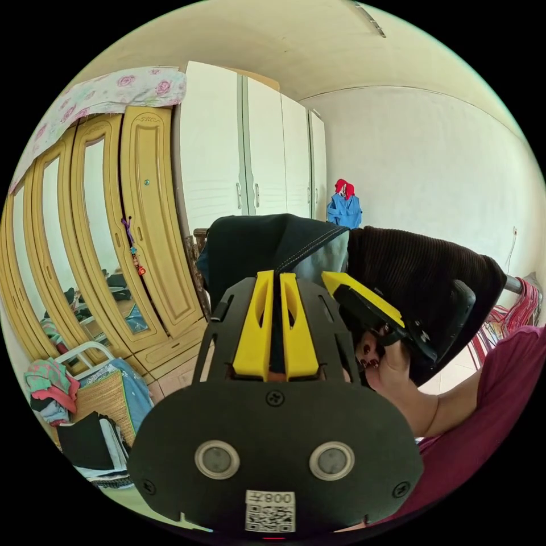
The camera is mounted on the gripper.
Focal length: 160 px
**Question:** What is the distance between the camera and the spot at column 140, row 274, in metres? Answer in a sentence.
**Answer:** From where the picture was taken, the spot at column 140, row 274 is about 1.05 m away.

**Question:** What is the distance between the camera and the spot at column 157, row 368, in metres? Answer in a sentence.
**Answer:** From where the picture was taken, the spot at column 157, row 368 is about 1.38 m away.

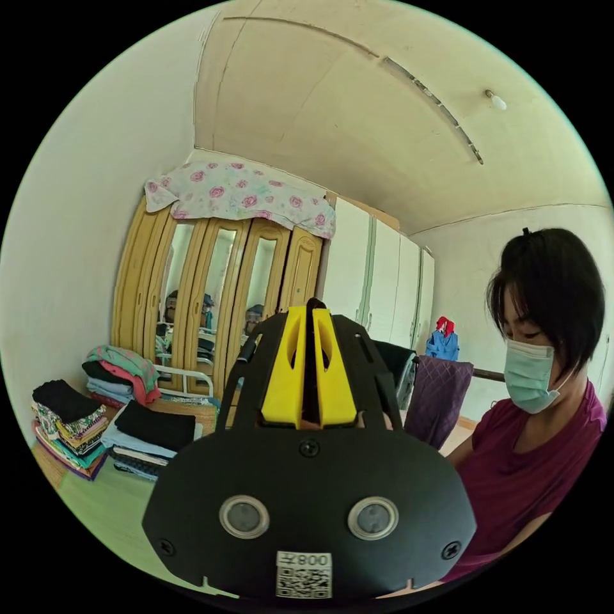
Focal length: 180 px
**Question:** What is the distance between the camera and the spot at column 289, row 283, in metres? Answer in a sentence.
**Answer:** From where the picture was taken, the spot at column 289, row 283 is about 2.08 m away.

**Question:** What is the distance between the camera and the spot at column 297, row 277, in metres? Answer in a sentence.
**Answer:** From where the picture was taken, the spot at column 297, row 277 is about 2.12 m away.

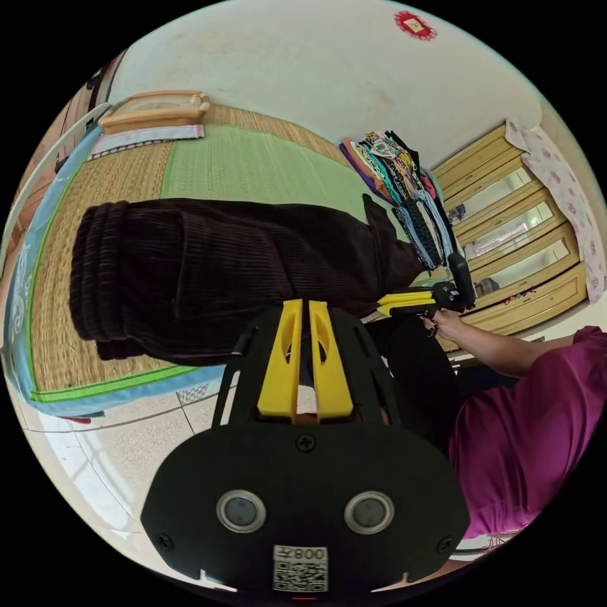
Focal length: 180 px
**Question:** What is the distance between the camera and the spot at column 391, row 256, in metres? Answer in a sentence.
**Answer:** From where the picture was taken, the spot at column 391, row 256 is about 0.58 m away.

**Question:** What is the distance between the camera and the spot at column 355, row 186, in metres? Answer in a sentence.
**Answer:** From where the picture was taken, the spot at column 355, row 186 is about 0.72 m away.

